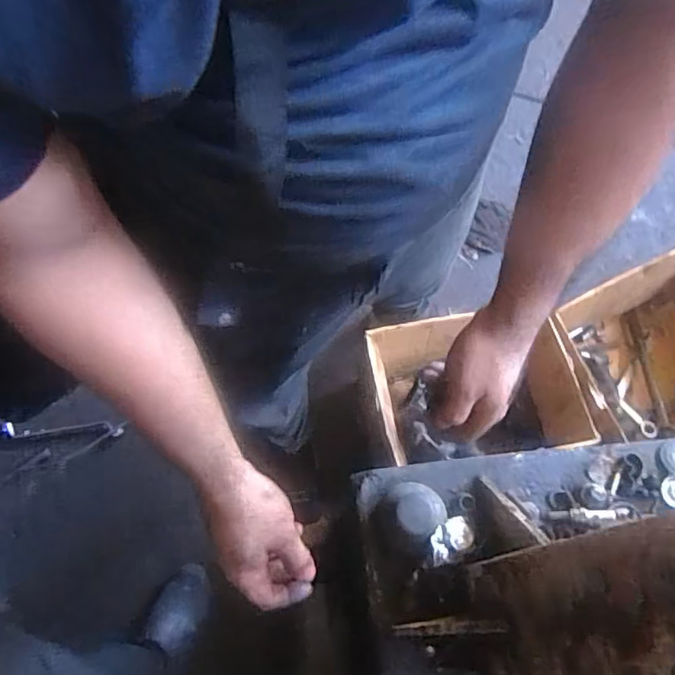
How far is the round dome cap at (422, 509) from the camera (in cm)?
61.4
